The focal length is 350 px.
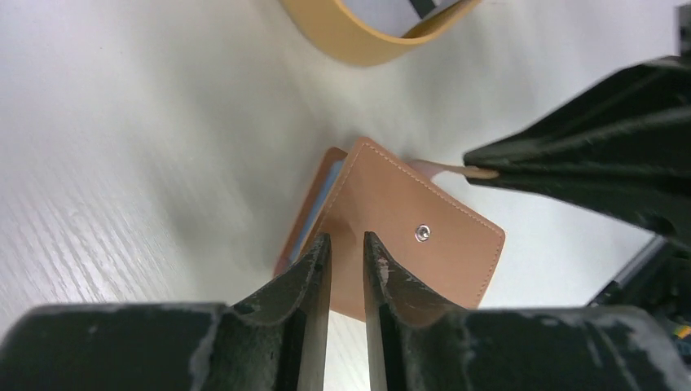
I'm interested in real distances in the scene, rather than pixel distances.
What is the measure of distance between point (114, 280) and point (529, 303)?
0.248 metres

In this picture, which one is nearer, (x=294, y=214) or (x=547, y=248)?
(x=294, y=214)

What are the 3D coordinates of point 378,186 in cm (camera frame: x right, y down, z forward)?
(1.3, -0.5, 16.1)

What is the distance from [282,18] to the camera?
163 millimetres

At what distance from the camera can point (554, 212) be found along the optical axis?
10.09 inches

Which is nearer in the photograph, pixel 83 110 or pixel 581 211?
pixel 83 110

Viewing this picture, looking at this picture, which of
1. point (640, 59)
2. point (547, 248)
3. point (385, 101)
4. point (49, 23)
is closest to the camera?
point (49, 23)

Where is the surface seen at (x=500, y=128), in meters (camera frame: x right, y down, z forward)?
(0.098, -0.045, 0.229)

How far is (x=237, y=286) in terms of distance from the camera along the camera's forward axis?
0.158 meters

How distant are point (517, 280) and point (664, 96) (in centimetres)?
14.7

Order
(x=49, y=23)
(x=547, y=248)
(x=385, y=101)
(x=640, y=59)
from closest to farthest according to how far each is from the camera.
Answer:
(x=49, y=23) < (x=385, y=101) < (x=547, y=248) < (x=640, y=59)

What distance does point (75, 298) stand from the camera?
0.431 feet

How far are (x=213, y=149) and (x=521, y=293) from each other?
0.713 ft

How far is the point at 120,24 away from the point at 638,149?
0.188 m

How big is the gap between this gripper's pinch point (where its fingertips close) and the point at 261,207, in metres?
0.043

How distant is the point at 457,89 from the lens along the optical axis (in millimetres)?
211

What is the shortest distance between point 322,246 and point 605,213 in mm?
102

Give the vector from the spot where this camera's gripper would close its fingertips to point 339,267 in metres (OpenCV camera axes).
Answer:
(-0.003, 0.014, 0.011)

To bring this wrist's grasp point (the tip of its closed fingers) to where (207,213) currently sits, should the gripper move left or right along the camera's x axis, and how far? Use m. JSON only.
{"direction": "left", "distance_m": 0.060}

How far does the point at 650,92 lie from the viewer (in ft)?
0.425

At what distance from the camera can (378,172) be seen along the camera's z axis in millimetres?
161

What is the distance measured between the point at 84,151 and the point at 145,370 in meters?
0.135

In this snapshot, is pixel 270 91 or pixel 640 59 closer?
pixel 270 91

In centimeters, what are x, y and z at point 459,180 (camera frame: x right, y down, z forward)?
(6.6, -1.0, 21.4)

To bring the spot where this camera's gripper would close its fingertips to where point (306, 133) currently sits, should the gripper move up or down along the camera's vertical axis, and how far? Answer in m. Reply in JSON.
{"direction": "up", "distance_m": 0.049}

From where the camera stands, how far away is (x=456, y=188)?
21.3 centimetres

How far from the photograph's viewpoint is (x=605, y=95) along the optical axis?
0.145 metres
